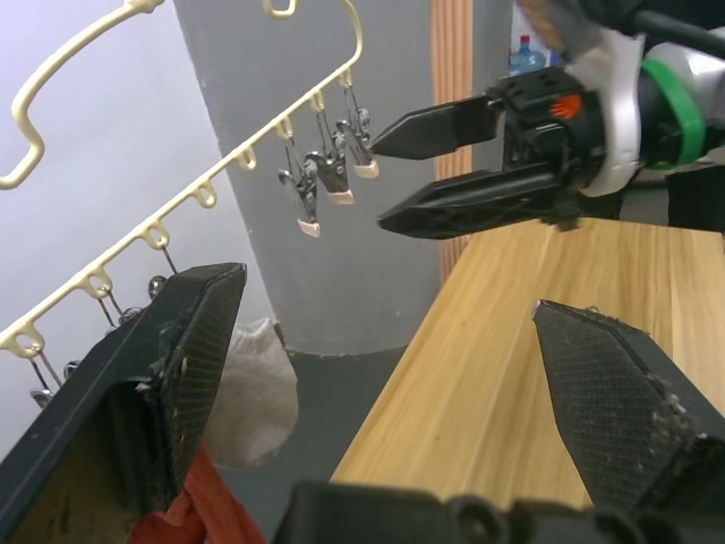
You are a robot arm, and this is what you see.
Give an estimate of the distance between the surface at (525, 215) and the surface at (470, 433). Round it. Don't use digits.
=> Nine inches
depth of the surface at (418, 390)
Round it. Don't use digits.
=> Sixteen inches
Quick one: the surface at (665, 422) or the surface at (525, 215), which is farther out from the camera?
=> The surface at (525, 215)
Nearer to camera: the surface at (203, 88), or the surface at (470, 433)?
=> The surface at (470, 433)
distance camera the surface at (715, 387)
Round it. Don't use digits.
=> Thirteen inches
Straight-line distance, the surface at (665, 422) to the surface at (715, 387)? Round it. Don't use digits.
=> Fourteen inches
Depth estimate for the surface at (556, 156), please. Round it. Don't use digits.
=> Seven inches
